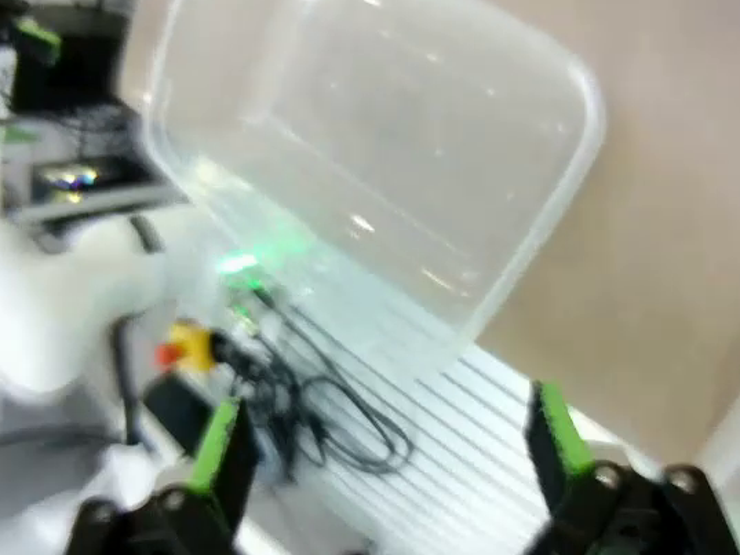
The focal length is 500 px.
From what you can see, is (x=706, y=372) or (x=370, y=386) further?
(x=370, y=386)

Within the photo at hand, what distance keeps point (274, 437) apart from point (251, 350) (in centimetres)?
13.6

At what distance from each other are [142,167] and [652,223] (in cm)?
213.4

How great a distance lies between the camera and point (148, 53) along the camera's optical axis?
20.70 inches

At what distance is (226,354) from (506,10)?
0.63 meters

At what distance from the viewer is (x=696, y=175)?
0.856 feet

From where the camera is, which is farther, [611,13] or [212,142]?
[212,142]

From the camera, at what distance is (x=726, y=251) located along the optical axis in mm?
260

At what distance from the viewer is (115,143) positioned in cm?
207.2

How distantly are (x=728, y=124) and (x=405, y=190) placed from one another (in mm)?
238

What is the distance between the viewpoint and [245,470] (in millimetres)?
127

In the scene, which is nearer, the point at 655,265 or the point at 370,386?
the point at 655,265

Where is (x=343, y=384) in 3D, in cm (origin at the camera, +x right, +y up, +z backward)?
(-3.5, -14.3, -65.8)

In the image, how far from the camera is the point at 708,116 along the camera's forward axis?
0.25m

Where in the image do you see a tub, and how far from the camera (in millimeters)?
(390,123), 373 millimeters

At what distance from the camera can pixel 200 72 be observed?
0.48 meters

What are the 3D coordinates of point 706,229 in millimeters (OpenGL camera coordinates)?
(211, 31, -265)

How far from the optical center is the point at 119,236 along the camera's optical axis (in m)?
0.51
